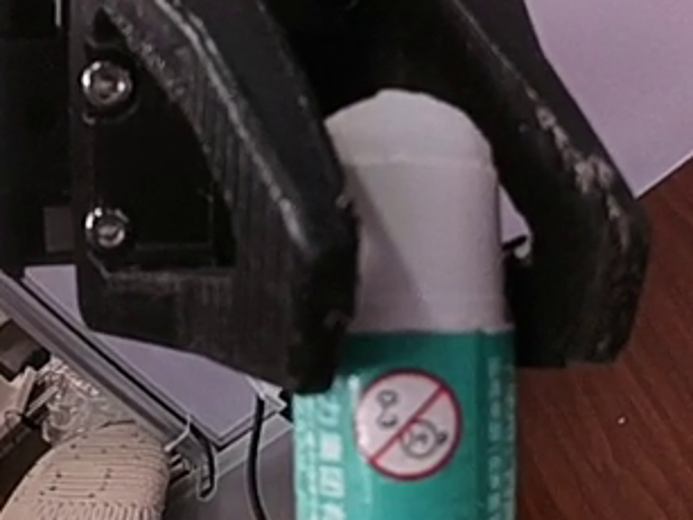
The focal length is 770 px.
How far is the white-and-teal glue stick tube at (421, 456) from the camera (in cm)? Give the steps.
True size: about 2.2 cm
Endpoints: (296, 456), (513, 456)
Size in pixels = 513 - 296 = 217 px
Depth = focal length * true size / size in pixels = 770 * 2.2 / 217 = 7.8 cm
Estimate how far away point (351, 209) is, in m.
0.066
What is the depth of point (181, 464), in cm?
78.3
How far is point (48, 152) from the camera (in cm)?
12.9
